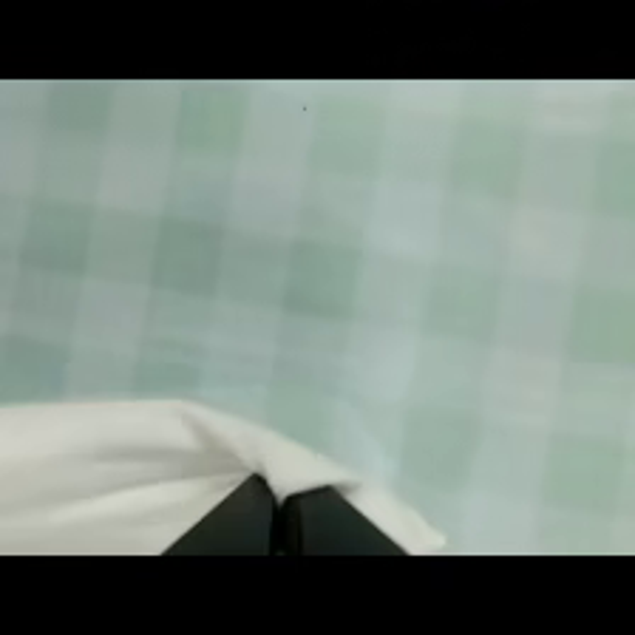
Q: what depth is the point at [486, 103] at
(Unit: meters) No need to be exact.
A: 0.38
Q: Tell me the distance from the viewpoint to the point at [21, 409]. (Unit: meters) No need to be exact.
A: 0.39
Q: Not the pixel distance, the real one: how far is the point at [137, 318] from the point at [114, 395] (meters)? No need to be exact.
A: 0.05
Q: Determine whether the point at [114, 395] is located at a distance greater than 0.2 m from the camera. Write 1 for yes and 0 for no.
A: 1
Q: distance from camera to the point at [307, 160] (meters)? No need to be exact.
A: 0.39
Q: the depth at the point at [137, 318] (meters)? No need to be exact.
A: 0.39
